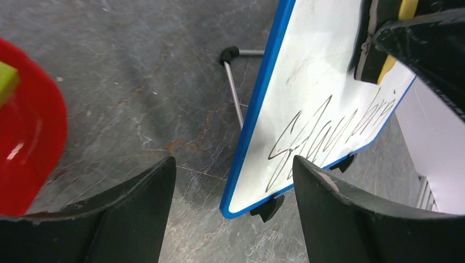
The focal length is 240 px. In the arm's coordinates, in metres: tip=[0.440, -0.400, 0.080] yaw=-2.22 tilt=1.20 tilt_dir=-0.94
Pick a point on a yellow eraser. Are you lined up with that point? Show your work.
Yellow eraser: at (9, 72)
Going straight down, the gripper lands at: (233, 161)
Offset right in the image ≈ -0.111 m
Offset up in the image ≈ 0.035 m
Image right, in the arm's axes = (cos(yaw), sin(yaw)) = (cos(-2.22), sin(-2.22)) = (-0.605, -0.797)
Image up, in the arm's axes = (-sin(yaw), cos(yaw)) = (0.797, -0.605)
Move = offset right × image right + offset up × image up = -0.111 × (-0.605, -0.797) + 0.035 × (0.797, -0.605) = (0.095, 0.067) m
Target = tip + move = (0.440, -0.400) + (0.095, 0.067) = (0.535, -0.333) m
Distance to move = √(0.095² + 0.067²) = 0.116 m
Lined up (within 0.02 m)? 0.116 ≥ 0.02, so no
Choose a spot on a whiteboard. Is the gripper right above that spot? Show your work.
Whiteboard: at (318, 113)
Going straight down, the gripper lands at: (233, 161)
Offset right in the image ≈ 0.064 m
Offset up in the image ≈ 0.038 m
Image right, in the arm's axes = (cos(yaw), sin(yaw)) = (cos(-2.22), sin(-2.22)) = (-0.605, -0.797)
Image up, in the arm's axes = (-sin(yaw), cos(yaw)) = (0.797, -0.605)
Move = offset right × image right + offset up × image up = 0.064 × (-0.605, -0.797) + 0.038 × (0.797, -0.605) = (-0.008, -0.074) m
Target = tip + move = (0.440, -0.400) + (-0.008, -0.074) = (0.432, -0.474) m
Distance to move = √((-0.008)² + (-0.074)²) = 0.074 m
Lined up (within 0.02 m)? 0.074 ≥ 0.02, so no
